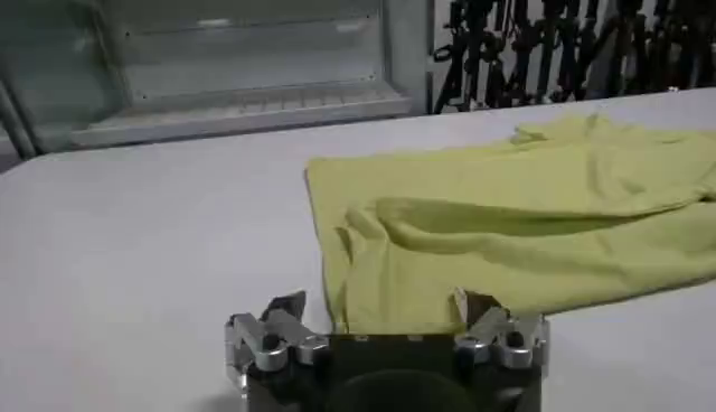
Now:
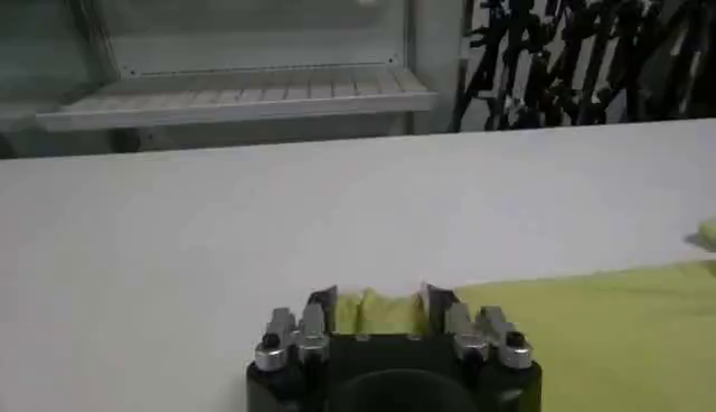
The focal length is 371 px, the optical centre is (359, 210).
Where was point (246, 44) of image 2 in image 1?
[243, 69]
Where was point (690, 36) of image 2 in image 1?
[619, 44]
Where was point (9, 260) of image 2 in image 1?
[122, 192]
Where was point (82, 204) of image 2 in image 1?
[155, 166]
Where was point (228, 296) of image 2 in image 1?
[272, 196]
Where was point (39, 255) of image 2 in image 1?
[141, 189]
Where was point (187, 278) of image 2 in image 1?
[244, 191]
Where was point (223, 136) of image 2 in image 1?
hidden
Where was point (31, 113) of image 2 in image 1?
[66, 132]
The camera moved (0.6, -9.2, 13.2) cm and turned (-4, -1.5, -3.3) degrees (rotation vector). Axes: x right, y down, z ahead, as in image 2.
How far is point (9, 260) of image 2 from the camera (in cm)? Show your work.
Same point in image 1: (122, 192)
Lens distortion: small
With the camera's turn undone = (122, 192) rotated by (4, 1.5, 3.3) degrees = (136, 153)
Parallax in x = 136 - 9 = 127 px
Pixels from centre = 136 - 359 = -223 px
Depth = (focal length * move right - pixels from centre * move ahead) / parallax = (371 * 0.6 - (-223) * 13.2) / 127 = (222.6 - (-2943.6)) / 127 = 3166.2 / 127 = 24.9 cm
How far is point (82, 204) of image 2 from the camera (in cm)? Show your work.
Same point in image 1: (155, 166)
Lens distortion: small
With the camera's turn undone = (155, 166) rotated by (4, 1.5, 3.3) degrees = (169, 129)
Parallax in x = 169 - 82 = 87 px
Pixels from centre = 169 - 359 = -190 px
Depth = (focal length * move right - pixels from centre * move ahead) / parallax = (371 * 0.6 - (-190) * 13.2) / 87 = (222.6 - (-2508)) / 87 = 2730.6 / 87 = 31.4 cm
